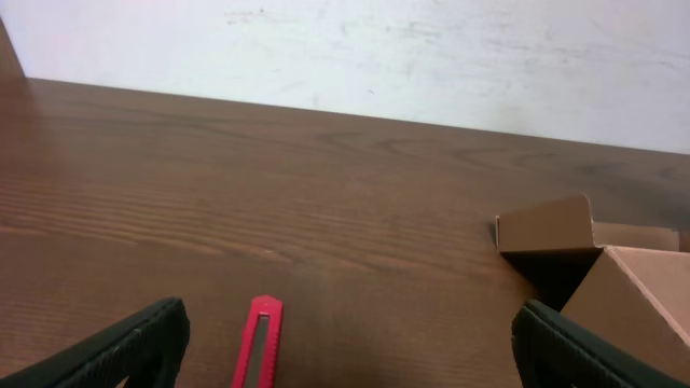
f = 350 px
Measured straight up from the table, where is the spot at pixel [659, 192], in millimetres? 0mm
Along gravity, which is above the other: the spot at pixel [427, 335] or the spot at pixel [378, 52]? the spot at pixel [378, 52]
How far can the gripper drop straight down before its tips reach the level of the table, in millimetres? 154mm
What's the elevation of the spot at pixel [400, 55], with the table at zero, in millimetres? 108mm
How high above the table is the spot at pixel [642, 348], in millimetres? 78mm
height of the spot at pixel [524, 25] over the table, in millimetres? 169mm
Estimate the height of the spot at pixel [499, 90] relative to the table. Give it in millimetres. 74mm
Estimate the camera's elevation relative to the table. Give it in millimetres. 237mm
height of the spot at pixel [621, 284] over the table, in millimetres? 91mm
